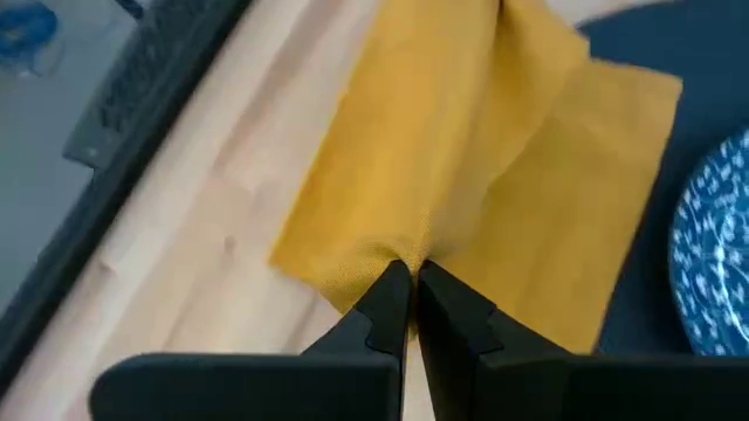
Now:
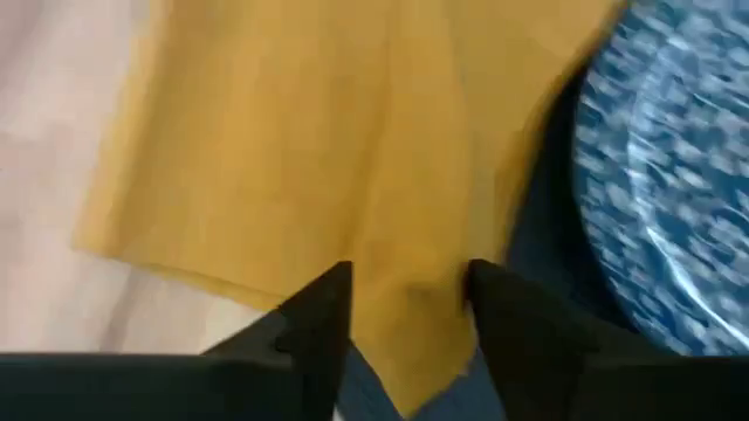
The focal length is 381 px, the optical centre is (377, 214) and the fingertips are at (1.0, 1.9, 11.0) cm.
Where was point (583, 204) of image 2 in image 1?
[673, 276]
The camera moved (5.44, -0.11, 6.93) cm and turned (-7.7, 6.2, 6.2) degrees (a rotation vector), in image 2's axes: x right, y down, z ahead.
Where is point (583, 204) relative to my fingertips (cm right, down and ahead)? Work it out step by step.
Match in image 1: (673, 276)
Lens distortion: small, but the parallax is too slight for a reliable depth
Depth by eye ~ 15.9 cm
Right of the camera = (x - centre x) * depth / focal length = (583 - 377) * 15.9 / 381 = 8.6 cm
Down from the camera = (y - centre y) * depth / focal length = (204 - 214) * 15.9 / 381 = -0.4 cm
From the fingertips = (right, down, depth) - fingertips = (8.6, -0.4, 15.9) - (1.0, 1.9, 11.0) = (7.6, -2.3, 4.9) cm
Between the fingers? no
